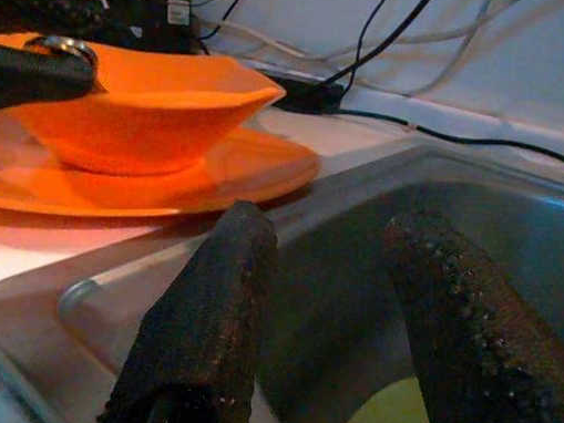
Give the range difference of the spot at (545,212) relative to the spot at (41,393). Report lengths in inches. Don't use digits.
ten inches
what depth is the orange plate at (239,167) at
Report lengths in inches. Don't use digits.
twelve inches
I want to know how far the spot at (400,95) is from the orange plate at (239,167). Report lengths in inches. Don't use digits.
twelve inches
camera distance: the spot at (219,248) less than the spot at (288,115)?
yes
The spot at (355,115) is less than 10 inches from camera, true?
no
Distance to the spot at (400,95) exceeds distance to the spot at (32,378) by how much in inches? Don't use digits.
fifteen inches
